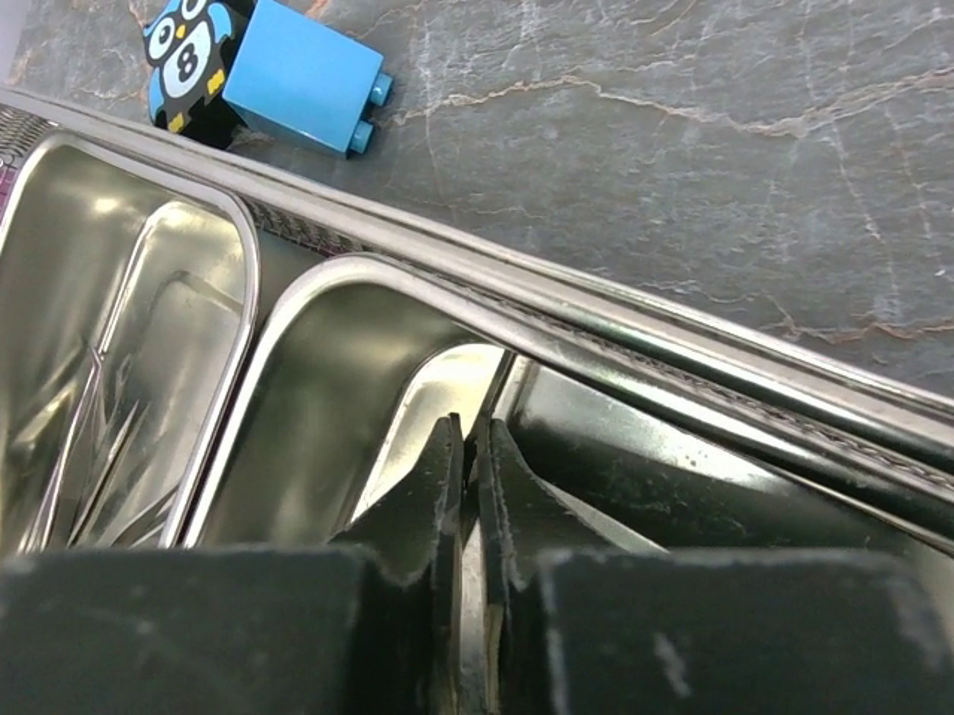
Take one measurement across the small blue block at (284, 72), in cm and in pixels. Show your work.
Physical size ≈ 3.8 cm
Opposite edges: (238, 53), (365, 107)
Apparent size = √((365 − 238)² + (107 − 53)²) = 138 px
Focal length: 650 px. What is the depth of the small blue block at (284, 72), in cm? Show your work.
Depth = focal length × physical size ÷ apparent size = 650 × 3.8 ÷ 138 = 17.9 cm
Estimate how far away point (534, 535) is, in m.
0.081
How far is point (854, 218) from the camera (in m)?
0.127
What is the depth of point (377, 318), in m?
0.143
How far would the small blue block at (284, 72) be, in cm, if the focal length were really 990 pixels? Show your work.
Depth = focal length × physical size ÷ apparent size = 990 × 3.8 ÷ 138 = 27.3 cm
